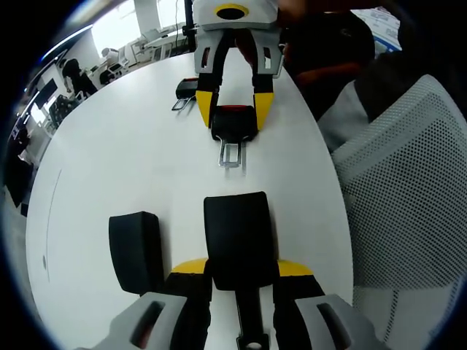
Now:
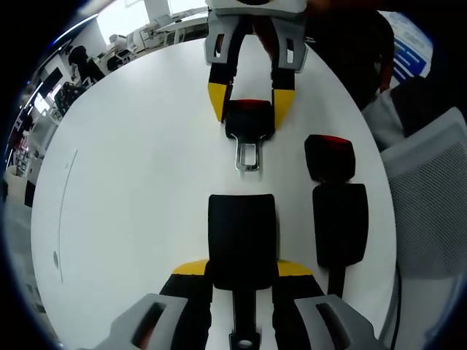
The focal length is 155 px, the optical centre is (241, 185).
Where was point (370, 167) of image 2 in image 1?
[311, 173]
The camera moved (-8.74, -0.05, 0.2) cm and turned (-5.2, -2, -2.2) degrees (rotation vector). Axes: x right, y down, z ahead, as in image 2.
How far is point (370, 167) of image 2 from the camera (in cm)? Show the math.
In image 1: (311, 173)
Lens distortion: too large to triangulate
Estimated depth ≈ 15.2 cm
